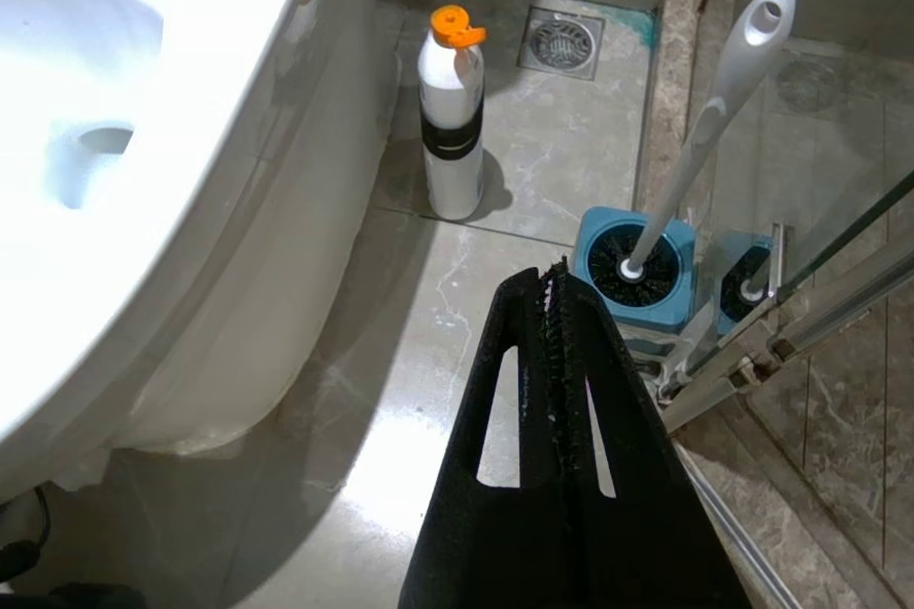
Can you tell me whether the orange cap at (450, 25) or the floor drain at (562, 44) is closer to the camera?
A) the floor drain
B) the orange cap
B
